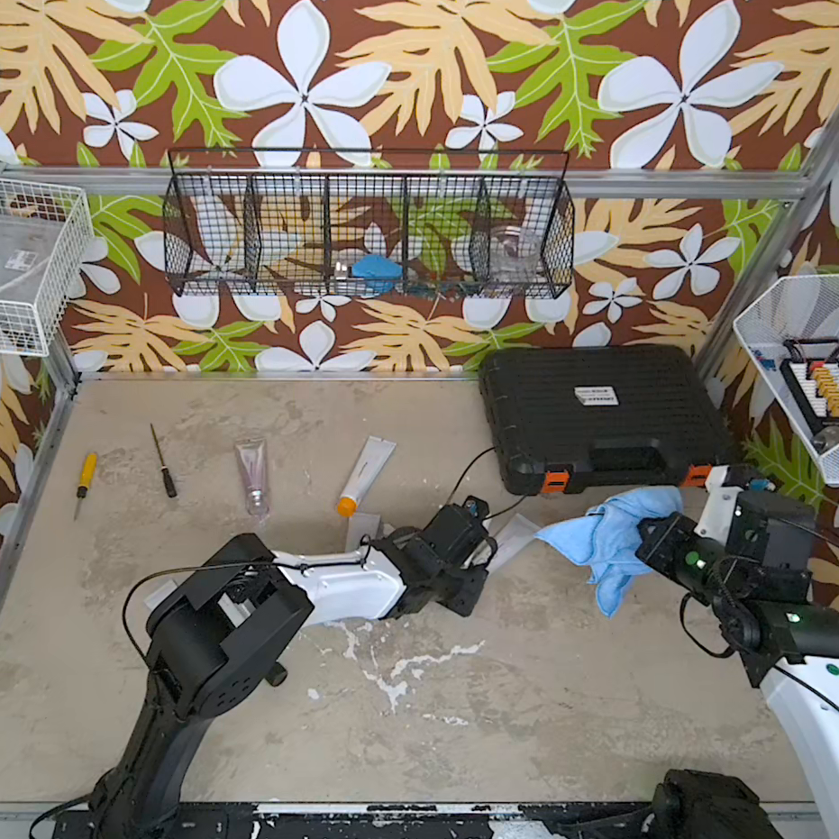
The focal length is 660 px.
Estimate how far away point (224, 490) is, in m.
1.075
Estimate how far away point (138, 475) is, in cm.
109.4
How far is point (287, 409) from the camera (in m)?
1.190
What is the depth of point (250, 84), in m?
0.861
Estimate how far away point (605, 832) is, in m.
0.751
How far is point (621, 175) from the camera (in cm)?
95.6
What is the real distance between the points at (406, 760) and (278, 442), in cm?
54.3
